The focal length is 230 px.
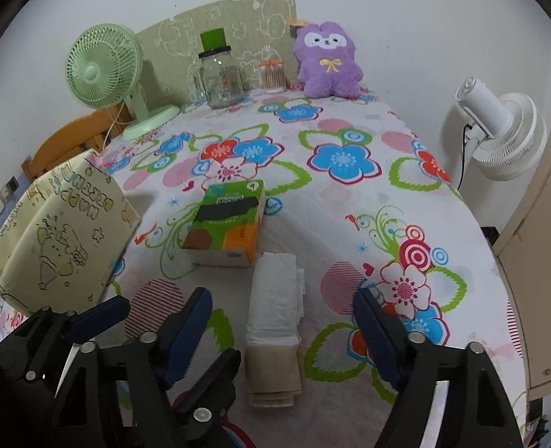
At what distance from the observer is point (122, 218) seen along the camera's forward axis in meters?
0.190

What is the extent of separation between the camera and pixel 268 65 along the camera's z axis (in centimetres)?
40.7

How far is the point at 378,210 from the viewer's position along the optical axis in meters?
0.180

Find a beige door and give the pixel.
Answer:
(543, 199)

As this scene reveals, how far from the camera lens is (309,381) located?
10.3 centimetres

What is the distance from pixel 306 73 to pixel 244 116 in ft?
0.544

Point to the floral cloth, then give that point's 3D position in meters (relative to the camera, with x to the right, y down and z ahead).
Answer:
(339, 207), at (0.054, -0.014, 0.189)

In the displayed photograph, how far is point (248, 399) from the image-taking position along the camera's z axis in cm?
9.9

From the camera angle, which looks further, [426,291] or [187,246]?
[187,246]

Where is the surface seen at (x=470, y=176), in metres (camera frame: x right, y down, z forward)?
(0.763, -0.196, 0.641)

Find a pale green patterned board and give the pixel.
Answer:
(246, 18)

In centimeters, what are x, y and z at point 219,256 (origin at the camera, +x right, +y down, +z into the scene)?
(-3.9, 2.3, 15.5)

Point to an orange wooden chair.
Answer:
[72,140]

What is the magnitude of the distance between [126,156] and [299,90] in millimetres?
407

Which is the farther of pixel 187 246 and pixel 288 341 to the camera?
pixel 187 246

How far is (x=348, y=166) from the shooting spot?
228 mm

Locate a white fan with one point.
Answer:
(506, 125)

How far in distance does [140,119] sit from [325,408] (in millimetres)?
657

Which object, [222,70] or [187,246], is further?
[222,70]

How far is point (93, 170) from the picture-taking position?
5.90 inches

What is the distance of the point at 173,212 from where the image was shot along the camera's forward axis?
8.63 inches

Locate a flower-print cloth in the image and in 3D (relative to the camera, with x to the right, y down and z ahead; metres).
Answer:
[320, 199], at (0.040, -0.021, 0.198)

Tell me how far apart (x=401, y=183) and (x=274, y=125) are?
21.3cm
